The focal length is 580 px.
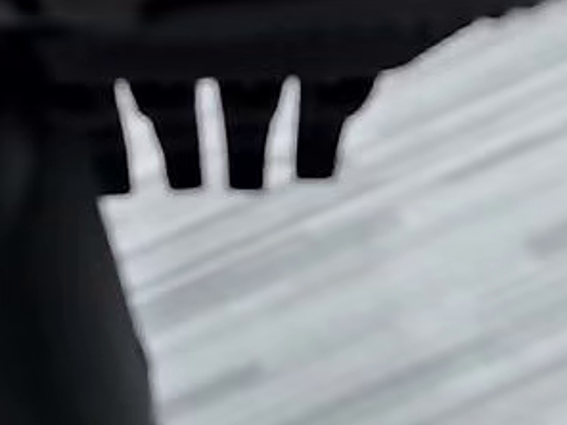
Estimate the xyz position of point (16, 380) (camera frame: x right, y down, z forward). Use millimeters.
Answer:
(-31, 19, 65)

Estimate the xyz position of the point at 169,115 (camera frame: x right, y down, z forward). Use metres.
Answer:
(-0.022, -0.018, 0.107)

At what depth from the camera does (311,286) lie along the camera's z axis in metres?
0.70

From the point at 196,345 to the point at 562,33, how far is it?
0.64 metres

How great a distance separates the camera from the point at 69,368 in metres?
0.07

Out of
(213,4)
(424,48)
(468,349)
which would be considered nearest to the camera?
(213,4)

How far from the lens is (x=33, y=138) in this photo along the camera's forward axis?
62 mm

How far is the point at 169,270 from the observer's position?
29.04 inches

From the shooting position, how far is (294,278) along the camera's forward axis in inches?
27.72

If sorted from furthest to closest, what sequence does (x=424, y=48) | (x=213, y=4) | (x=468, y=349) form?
(x=468, y=349) > (x=424, y=48) > (x=213, y=4)

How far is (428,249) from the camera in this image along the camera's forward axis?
696mm

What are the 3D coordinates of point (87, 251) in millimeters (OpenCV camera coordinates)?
(-25, 5, 71)

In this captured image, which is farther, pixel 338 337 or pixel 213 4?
pixel 338 337

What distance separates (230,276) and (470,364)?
286mm

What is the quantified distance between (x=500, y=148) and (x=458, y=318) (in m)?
0.23

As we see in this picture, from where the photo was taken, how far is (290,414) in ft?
2.04

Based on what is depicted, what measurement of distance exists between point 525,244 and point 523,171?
99mm

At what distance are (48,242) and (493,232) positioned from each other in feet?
2.25

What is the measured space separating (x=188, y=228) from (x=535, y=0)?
718 millimetres

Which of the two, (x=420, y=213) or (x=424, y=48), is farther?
(x=420, y=213)

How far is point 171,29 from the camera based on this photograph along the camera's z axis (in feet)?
0.19

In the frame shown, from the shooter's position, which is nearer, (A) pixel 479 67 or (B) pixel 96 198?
(B) pixel 96 198

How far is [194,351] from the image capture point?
0.68 m
